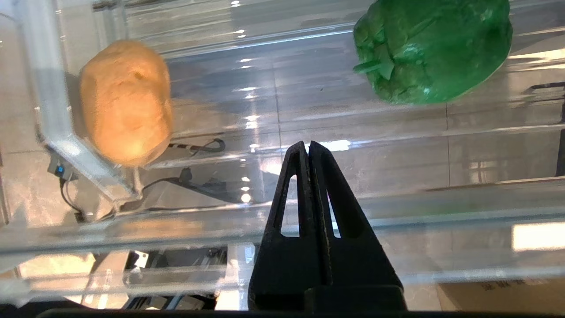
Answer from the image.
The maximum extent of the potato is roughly 91 mm.
